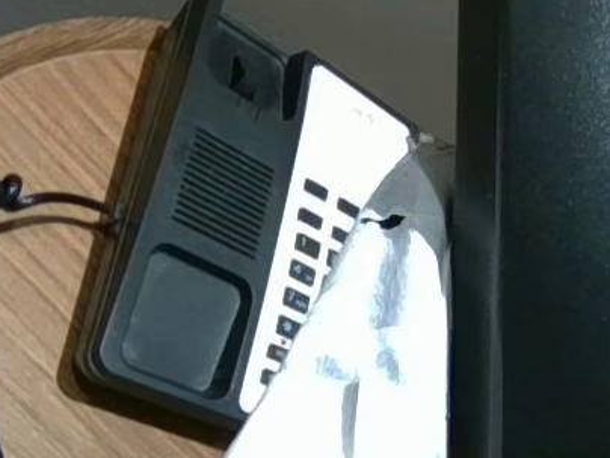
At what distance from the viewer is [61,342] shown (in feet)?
1.481

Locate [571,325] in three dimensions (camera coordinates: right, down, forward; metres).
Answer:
(0.027, 0.010, 0.095)

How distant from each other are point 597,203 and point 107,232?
0.402 m

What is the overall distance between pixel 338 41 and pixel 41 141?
31.0cm

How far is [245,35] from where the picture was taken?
0.533 m

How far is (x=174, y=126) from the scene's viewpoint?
48.6cm

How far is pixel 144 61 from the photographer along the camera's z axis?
1.758 ft

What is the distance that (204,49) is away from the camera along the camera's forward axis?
0.512 metres

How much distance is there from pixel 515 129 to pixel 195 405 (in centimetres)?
37.4

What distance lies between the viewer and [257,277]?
1.600ft

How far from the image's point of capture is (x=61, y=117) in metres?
0.499

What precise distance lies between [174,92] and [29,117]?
2.56 inches

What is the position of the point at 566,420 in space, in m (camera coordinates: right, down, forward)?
(0.026, 0.019, 0.094)

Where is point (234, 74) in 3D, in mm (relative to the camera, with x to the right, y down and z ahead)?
(-32, -78, 520)

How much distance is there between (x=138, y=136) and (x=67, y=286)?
8.4 cm

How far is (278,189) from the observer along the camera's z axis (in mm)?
511

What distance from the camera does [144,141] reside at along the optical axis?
496 mm
